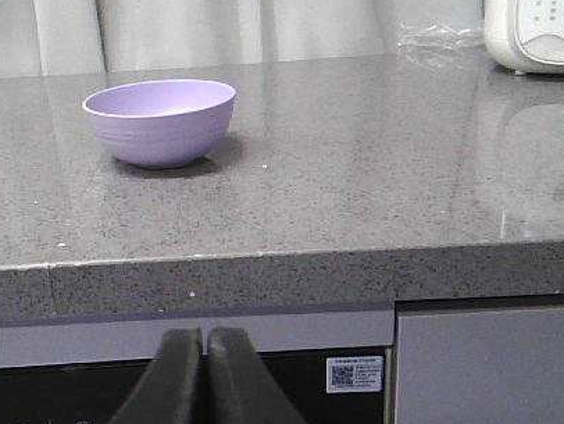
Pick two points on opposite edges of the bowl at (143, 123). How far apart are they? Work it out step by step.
Actual size ~ 11.2 cm
Opposite edges: (92, 123), (228, 123)
Apparent size = 228 - 92 = 136 px
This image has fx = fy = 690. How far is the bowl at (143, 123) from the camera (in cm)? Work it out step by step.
Depth = focal length * actual size / apparent size = 690 * 11.2 / 136 = 56.8 cm
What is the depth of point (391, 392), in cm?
49.4
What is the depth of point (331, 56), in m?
1.017
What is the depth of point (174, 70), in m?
1.009
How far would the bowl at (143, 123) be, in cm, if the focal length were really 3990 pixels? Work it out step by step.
Depth = focal length * actual size / apparent size = 3990 * 11.2 / 136 = 328.6 cm
